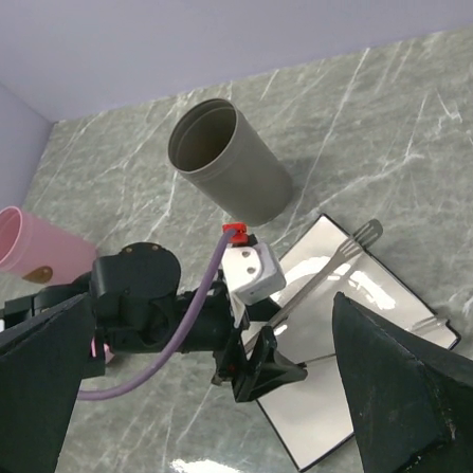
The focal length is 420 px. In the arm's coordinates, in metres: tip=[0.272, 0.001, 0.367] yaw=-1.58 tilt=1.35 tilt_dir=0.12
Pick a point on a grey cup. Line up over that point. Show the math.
Grey cup: at (212, 132)
Where the gripper would land: (403, 398)
Offset right in the picture ≈ -0.164 m
Offset up in the picture ≈ 0.335 m
Picture right, in the arm's axes = (cos(yaw), sin(yaw)) = (cos(-1.58), sin(-1.58)) = (-0.009, -1.000)
Picture up, in the arm's axes = (-sin(yaw), cos(yaw)) = (1.000, -0.009)
Move = offset right × picture right + offset up × picture up = -0.164 × (-0.009, -1.000) + 0.335 × (1.000, -0.009) = (0.336, 0.161) m
New position = tip + move = (0.272, 0.001) + (0.336, 0.161) = (0.608, 0.162) m
Length of the move = √(0.336² + 0.161²) = 0.373 m
Already lined up (within 0.02 m)? 0.373 ≥ 0.02, so no
